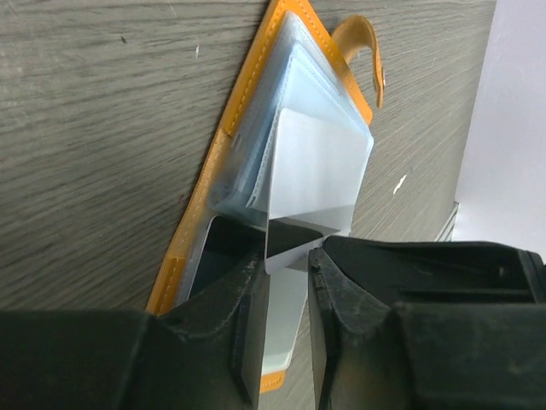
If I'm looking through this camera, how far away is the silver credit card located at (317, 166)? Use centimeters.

That's 15.6cm.

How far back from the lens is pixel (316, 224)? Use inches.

That's 6.5in.

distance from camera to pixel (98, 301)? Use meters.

Its depth is about 0.103m.

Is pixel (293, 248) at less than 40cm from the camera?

yes

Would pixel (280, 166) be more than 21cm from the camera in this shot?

no

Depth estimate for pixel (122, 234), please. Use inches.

Its depth is about 4.1in.

